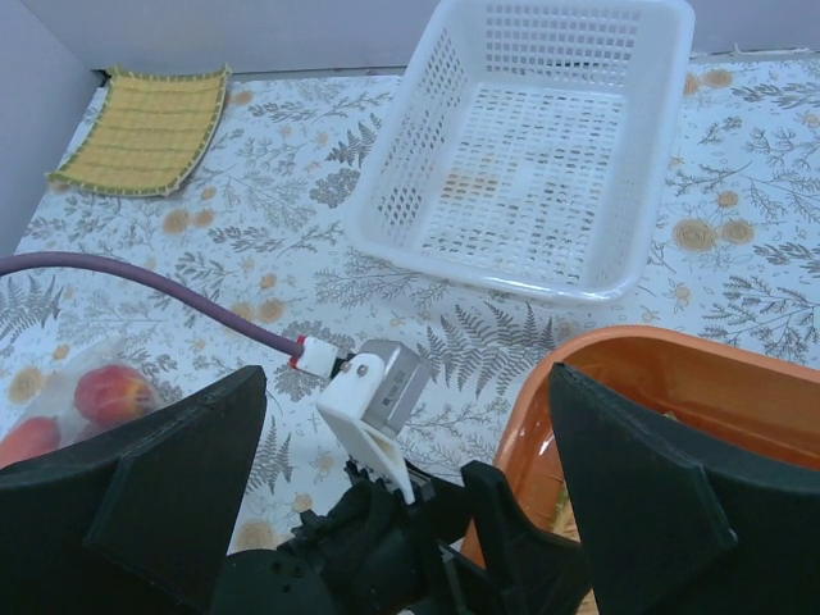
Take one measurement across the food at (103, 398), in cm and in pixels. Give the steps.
Actual size ~ 7.6 cm
Edge pixels: (77, 407), (148, 383)
Size in the image = sqrt((148 - 77)**2 + (407 - 383)**2) = 75 px
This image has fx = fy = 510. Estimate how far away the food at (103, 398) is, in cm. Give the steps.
Distance from the camera = focal length * actual size / size in the image = 510 * 7.6 / 75 = 51.7 cm
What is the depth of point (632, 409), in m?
0.11
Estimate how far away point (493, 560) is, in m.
0.23
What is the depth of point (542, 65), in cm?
59.3
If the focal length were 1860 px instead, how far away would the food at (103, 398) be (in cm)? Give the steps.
Distance from the camera = focal length * actual size / size in the image = 1860 * 7.6 / 75 = 188.5 cm
